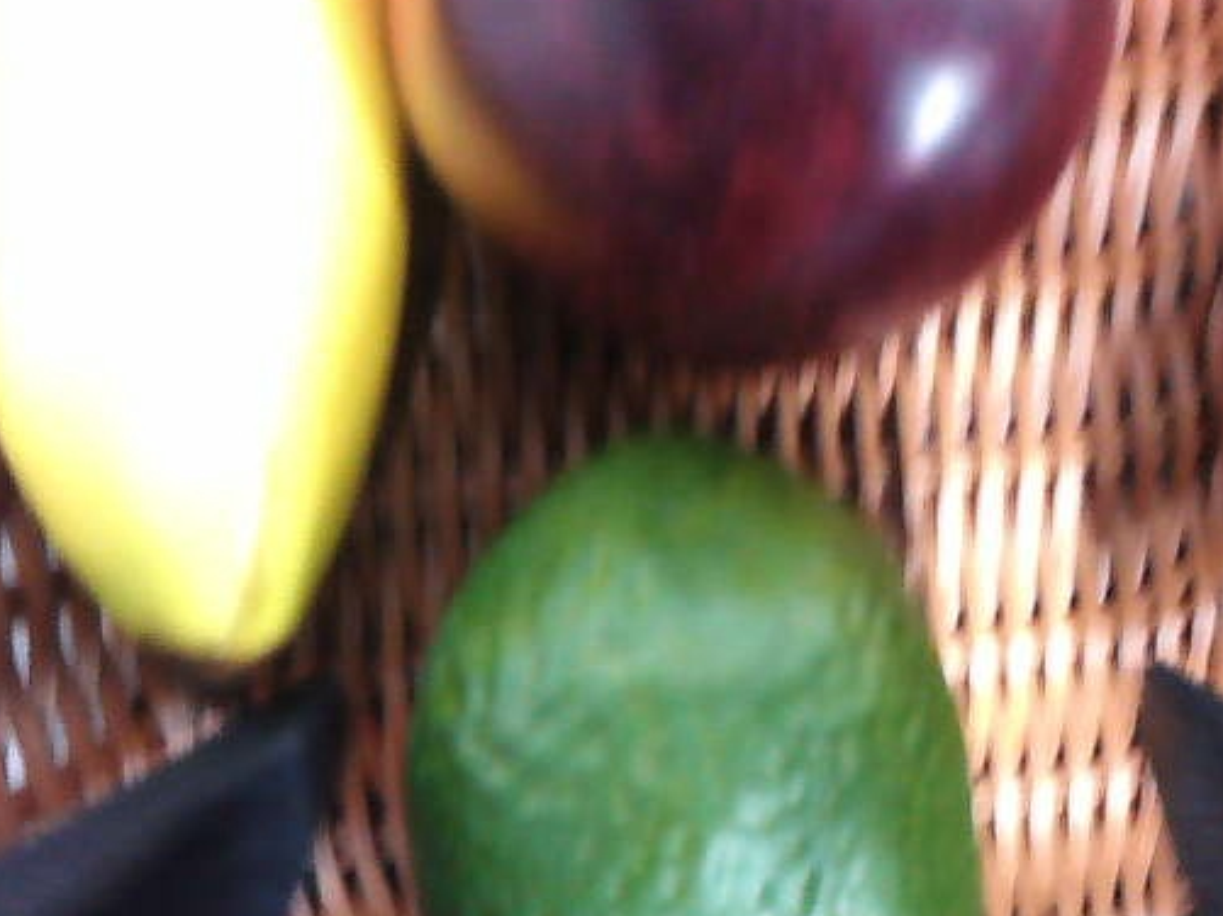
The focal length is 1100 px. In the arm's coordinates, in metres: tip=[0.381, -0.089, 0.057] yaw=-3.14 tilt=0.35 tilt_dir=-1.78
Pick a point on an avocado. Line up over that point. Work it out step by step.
Avocado: at (690, 749)
Where the gripper would land: (752, 697)
Offset right in the image: about -0.008 m
Offset up in the image: about 0.003 m
Image right, in the arm's axes = (cos(yaw), sin(yaw)) = (cos(-3.14), sin(-3.14)) = (-1.000, -0.002)
Image up, in the arm's axes = (-sin(yaw), cos(yaw)) = (0.002, -1.000)
Move = offset right * image right + offset up * image up = -0.008 * (-1.000, -0.002) + 0.003 * (0.002, -1.000) = (0.008, -0.003) m
New position = tip + move = (0.381, -0.089) + (0.008, -0.003) = (0.389, -0.092) m
Length of the move = sqrt(0.008^2 + (-0.003)^2) = 0.009 m
Lined up to begin with (within 0.02 m)? 0.009 < 0.02, so yes
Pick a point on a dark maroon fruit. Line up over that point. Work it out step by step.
Dark maroon fruit: at (766, 79)
Where the gripper would land: (752, 697)
Offset right in the image: about -0.002 m
Offset up in the image: about 0.056 m
Image right, in the arm's axes = (cos(yaw), sin(yaw)) = (cos(-3.14), sin(-3.14)) = (-1.000, -0.002)
Image up, in the arm's axes = (-sin(yaw), cos(yaw)) = (0.002, -1.000)
Move = offset right * image right + offset up * image up = -0.002 * (-1.000, -0.002) + 0.056 * (0.002, -1.000) = (0.002, -0.056) m
New position = tip + move = (0.381, -0.089) + (0.002, -0.056) = (0.383, -0.145) m
Length of the move = sqrt(0.002^2 + (-0.056)^2) = 0.056 m
Lined up to begin with (within 0.02 m)? 0.056 >= 0.02, so no
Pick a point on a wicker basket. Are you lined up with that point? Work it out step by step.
Wicker basket: at (1214, 334)
Where the gripper would land: (752, 697)
Offset right in the image: about 0.062 m
Offset up in the image: about 0.042 m
Image right, in the arm's axes = (cos(yaw), sin(yaw)) = (cos(-3.14), sin(-3.14)) = (-1.000, -0.002)
Image up, in the arm's axes = (-sin(yaw), cos(yaw)) = (0.002, -1.000)
Move = offset right * image right + offset up * image up = 0.062 * (-1.000, -0.002) + 0.042 * (0.002, -1.000) = (-0.062, -0.042) m
New position = tip + move = (0.381, -0.089) + (-0.062, -0.042) = (0.319, -0.131) m
Length of the move = sqrt((-0.062)^2 + (-0.042)^2) = 0.075 m
Lined up (within 0.02 m)? 0.075 >= 0.02, so no
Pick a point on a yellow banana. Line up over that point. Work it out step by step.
Yellow banana: at (181, 215)
Where the gripper would land: (752, 697)
Offset right in the image: about -0.053 m
Offset up in the image: about 0.050 m
Image right, in the arm's axes = (cos(yaw), sin(yaw)) = (cos(-3.14), sin(-3.14)) = (-1.000, -0.002)
Image up, in the arm's axes = (-sin(yaw), cos(yaw)) = (0.002, -1.000)
Move = offset right * image right + offset up * image up = -0.053 * (-1.000, -0.002) + 0.050 * (0.002, -1.000) = (0.053, -0.050) m
New position = tip + move = (0.381, -0.089) + (0.053, -0.050) = (0.434, -0.139) m
Length of the move = sqrt(0.053^2 + (-0.050)^2) = 0.073 m
Lined up to begin with (within 0.02 m)? 0.073 >= 0.02, so no
